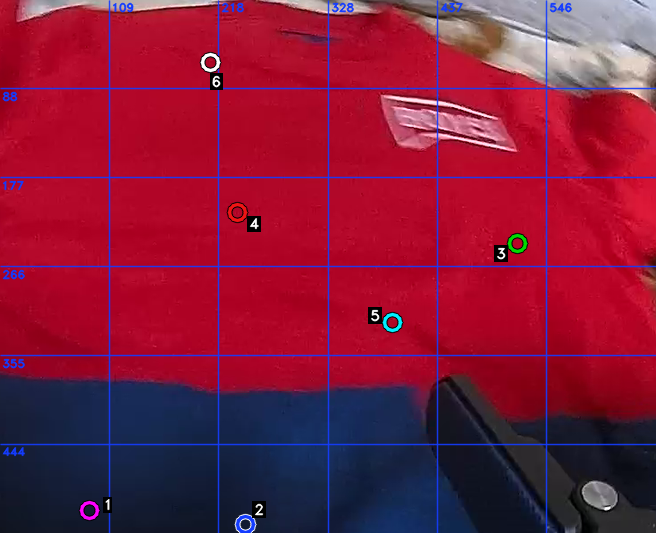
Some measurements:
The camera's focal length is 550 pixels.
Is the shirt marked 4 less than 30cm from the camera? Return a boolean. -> true
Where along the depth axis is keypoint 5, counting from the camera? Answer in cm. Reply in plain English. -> Keypoint 5 has a depth from the camera of 23.7cm.
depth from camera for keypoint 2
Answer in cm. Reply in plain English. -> The estimated depth of keypoint 2 from the camera is 16.7cm.
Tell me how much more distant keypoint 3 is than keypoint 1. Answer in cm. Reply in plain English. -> In this image, keypoint 3 is behind keypoint 1 by roughly 14.2cm.
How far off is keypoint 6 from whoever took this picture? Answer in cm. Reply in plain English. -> Relative to the camera, keypoint 6 sits at a depth of 30.3cm.
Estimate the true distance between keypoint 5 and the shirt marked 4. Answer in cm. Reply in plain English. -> Between keypoint 5 and the shirt marked 4, the distance is 8.5cm.
